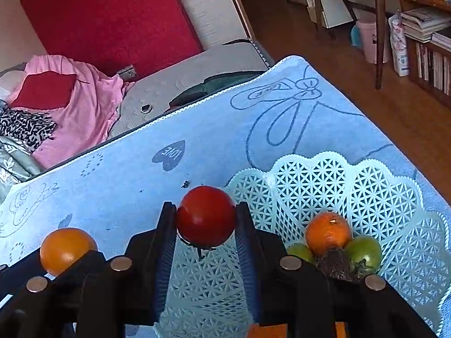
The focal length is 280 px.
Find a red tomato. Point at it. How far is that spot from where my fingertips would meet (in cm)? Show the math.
Where the fingertips would meet: pixel (205, 218), depth ≈ 12.9 cm
Red tomato: pixel (205, 216), depth ≈ 11.4 cm
Forward = object depth - fingertip depth = 11.4 - 12.9 = -1.5 cm
Right of the fingertips ≈ 0.0 cm
Down from the fingertips ≈ -0.5 cm
Straight-line distance = √(forward² + right² + down²) = √((-1.5)² + 0.0² + (-0.5)²) = 1.6 cm
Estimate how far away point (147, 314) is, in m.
0.065
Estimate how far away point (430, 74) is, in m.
1.256
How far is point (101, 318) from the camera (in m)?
0.056
